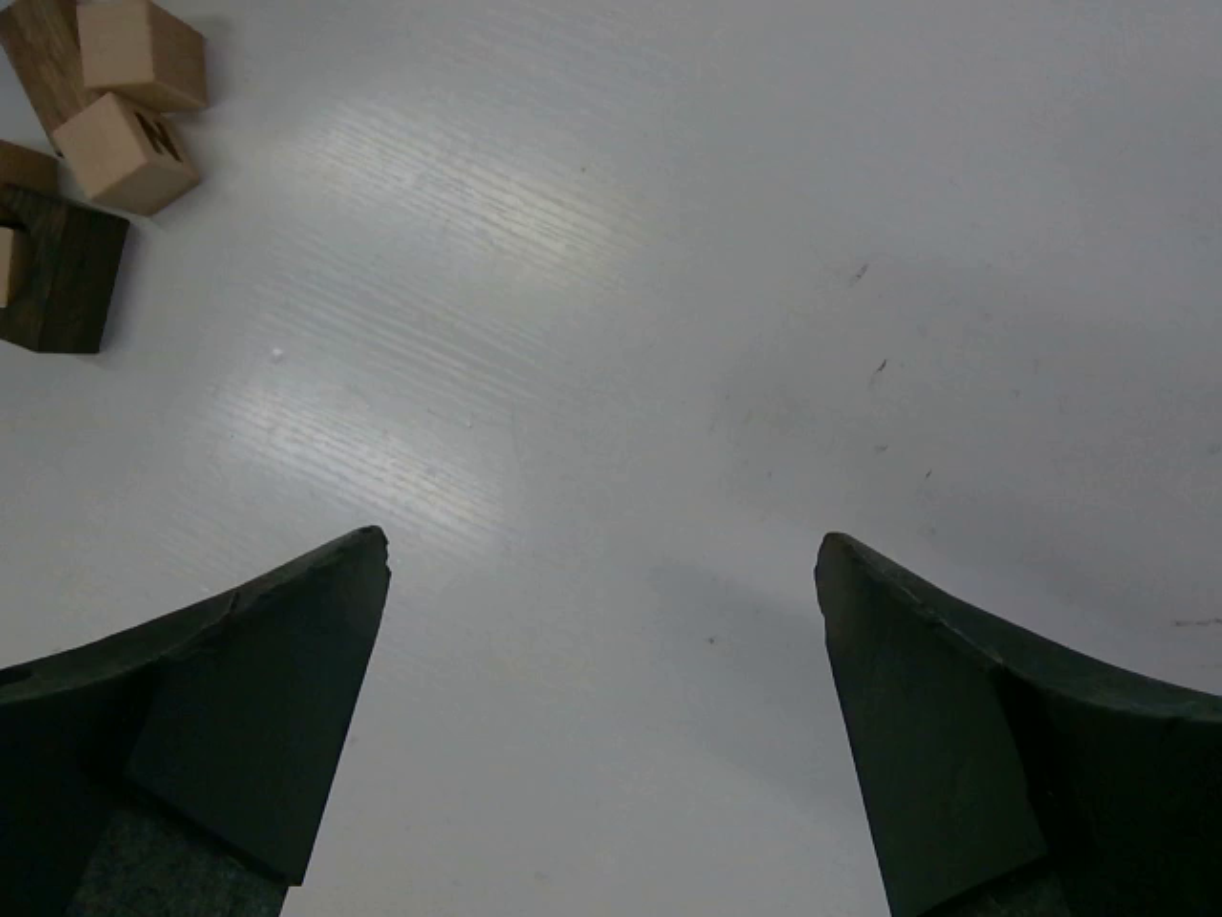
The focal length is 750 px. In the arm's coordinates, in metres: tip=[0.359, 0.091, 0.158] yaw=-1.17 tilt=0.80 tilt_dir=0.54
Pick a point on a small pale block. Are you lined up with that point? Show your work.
Small pale block: at (125, 151)
Going straight down, the gripper lands at: (666, 469)
Error right in the picture: about -0.199 m
Error up in the picture: about 0.118 m
Picture right, in the arm's axes = (cos(yaw), sin(yaw)) = (cos(-1.17), sin(-1.17)) = (0.390, -0.921)
Picture up, in the arm's axes = (-sin(yaw), cos(yaw)) = (0.921, 0.390)
Move = error right * picture right + error up * picture up = -0.199 * (0.390, -0.921) + 0.118 * (0.921, 0.390) = (0.031, 0.229) m
Goal = tip + move = (0.359, 0.091) + (0.031, 0.229) = (0.390, 0.320) m
Length of the move = sqrt(0.031^2 + 0.229^2) = 0.231 m
Lined up (within 0.02 m)? 0.231 >= 0.02, so no
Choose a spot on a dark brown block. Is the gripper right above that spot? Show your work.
Dark brown block: at (58, 314)
Going straight down, the gripper lands at: (666, 469)
Error right in the picture: about -0.239 m
Error up in the picture: about 0.060 m
Picture right, in the arm's axes = (cos(yaw), sin(yaw)) = (cos(-1.17), sin(-1.17)) = (0.390, -0.921)
Picture up, in the arm's axes = (-sin(yaw), cos(yaw)) = (0.921, 0.390)
Move = error right * picture right + error up * picture up = -0.239 * (0.390, -0.921) + 0.060 * (0.921, 0.390) = (-0.038, 0.244) m
Goal = tip + move = (0.359, 0.091) + (-0.038, 0.244) = (0.321, 0.335) m
Length of the move = sqrt((-0.038)^2 + 0.244^2) = 0.247 m
Lined up (within 0.02 m)? 0.247 >= 0.02, so no
